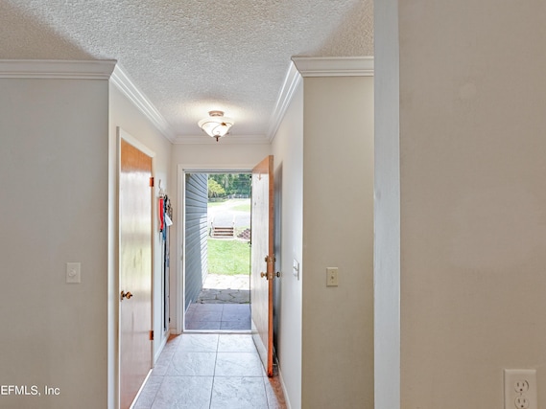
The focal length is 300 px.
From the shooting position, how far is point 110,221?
1.85 metres

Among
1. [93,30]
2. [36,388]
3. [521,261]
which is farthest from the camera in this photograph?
[36,388]

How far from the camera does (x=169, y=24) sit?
1.41 metres

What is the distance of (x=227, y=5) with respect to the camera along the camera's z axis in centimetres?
128

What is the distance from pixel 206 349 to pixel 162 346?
48 cm

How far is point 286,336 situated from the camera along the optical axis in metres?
2.37

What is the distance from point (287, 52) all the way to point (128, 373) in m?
2.42

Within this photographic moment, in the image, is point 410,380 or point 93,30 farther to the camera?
point 93,30

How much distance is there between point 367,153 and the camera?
1.83m

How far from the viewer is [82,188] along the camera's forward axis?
1813 millimetres

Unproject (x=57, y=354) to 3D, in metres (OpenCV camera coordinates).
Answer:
(-1.33, 0.93, 1.79)

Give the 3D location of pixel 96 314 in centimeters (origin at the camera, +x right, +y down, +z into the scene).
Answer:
(-110, 68, 181)

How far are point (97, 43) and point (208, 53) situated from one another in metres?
0.59

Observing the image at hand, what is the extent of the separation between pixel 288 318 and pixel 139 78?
203 centimetres

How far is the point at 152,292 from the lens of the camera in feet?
9.35

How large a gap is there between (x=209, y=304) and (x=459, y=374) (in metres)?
4.46

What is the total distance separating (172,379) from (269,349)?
0.90 m

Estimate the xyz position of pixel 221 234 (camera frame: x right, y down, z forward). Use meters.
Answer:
(-1.48, 0.84, 8.45)

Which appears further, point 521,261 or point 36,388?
point 36,388

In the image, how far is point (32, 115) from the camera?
1790 millimetres

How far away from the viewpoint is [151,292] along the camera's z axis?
9.16 feet

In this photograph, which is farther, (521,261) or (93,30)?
(93,30)

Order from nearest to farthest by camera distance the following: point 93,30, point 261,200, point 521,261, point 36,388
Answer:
1. point 521,261
2. point 93,30
3. point 36,388
4. point 261,200
